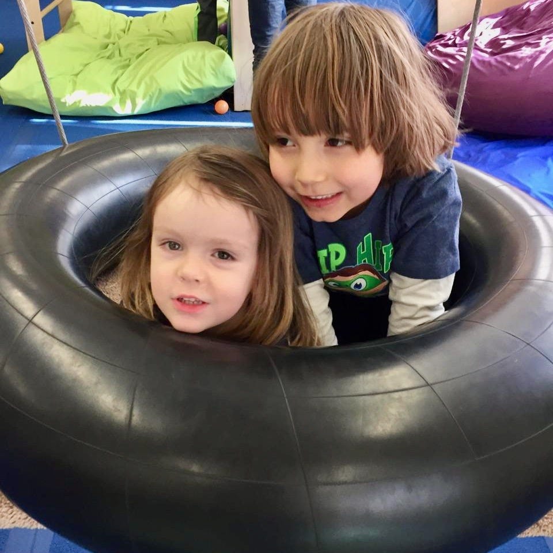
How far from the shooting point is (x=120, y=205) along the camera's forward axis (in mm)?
1219

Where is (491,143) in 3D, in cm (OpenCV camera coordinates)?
(74, -46, 213)

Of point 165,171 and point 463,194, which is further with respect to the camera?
point 463,194

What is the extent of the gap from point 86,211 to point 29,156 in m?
1.14

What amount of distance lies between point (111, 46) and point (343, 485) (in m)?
2.63

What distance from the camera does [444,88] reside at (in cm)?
221

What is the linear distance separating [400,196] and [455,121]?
0.18 metres

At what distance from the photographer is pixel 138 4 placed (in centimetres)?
396

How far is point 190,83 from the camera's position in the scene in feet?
8.07

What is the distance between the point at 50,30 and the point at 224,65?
5.08ft

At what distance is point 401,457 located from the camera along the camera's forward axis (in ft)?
2.04

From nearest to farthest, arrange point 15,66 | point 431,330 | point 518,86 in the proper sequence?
1. point 431,330
2. point 518,86
3. point 15,66

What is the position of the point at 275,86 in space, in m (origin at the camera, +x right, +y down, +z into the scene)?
(0.00, -0.25, 0.82)

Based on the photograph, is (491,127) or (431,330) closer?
(431,330)

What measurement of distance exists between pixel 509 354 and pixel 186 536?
41cm

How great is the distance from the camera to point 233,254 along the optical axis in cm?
82

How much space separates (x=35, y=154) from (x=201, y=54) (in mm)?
801

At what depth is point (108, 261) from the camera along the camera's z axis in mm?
1325

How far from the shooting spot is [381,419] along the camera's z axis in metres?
0.64

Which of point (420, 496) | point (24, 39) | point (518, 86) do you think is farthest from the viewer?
point (24, 39)

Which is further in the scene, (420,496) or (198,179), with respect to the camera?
(198,179)

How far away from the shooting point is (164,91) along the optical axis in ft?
7.91

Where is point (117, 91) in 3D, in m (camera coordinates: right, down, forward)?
(-0.63, -0.73, 2.46)
